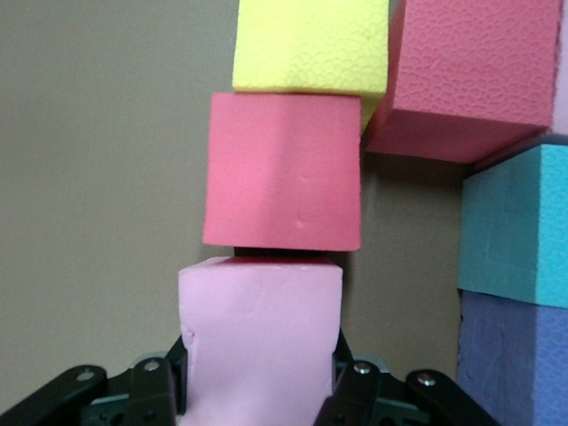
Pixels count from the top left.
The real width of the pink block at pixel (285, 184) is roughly six centimetres.
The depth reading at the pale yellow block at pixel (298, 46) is thirteen centimetres.
